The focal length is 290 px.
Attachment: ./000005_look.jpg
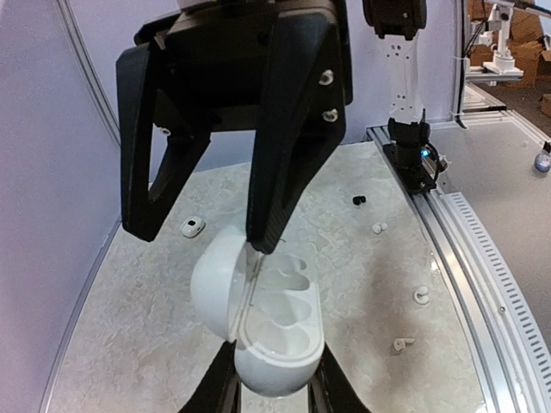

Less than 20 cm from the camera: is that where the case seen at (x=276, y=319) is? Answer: Yes.
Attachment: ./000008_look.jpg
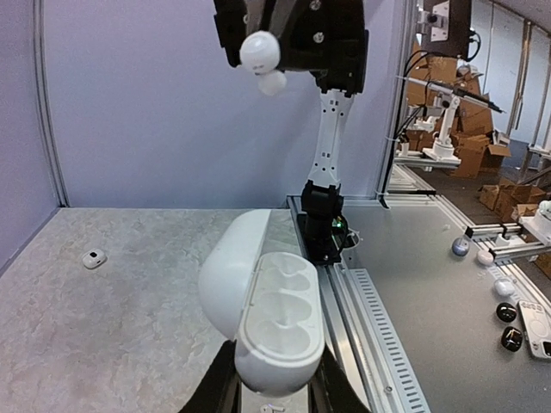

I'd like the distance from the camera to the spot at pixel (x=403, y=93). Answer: 72.8 cm, roughly.
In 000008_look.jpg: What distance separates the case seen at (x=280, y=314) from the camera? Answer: The camera is 7.8 cm from the case seen at (x=280, y=314).
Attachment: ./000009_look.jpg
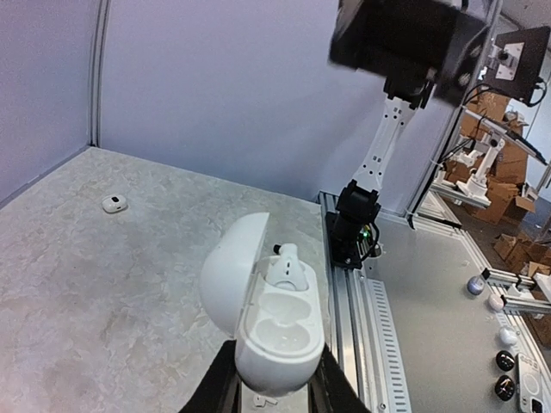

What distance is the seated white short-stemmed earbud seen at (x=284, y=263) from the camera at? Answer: Maybe 10.0 cm.
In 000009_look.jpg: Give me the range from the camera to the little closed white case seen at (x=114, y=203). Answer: Roughly 54.2 cm from the viewpoint.
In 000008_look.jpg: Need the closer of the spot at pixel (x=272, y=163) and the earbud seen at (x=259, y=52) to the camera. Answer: The earbud seen at (x=259, y=52).
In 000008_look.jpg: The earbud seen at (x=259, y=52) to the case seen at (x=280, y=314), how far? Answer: Somewhere around 9.1 cm.
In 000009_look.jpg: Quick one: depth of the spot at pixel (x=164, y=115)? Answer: Estimated at 77.1 cm.
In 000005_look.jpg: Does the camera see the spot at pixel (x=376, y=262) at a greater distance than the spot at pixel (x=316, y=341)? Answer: Yes.
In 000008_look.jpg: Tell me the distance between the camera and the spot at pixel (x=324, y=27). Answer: Roughly 15.5 cm.
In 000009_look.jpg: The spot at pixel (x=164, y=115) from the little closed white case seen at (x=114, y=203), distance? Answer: About 34.1 cm, straight-line.
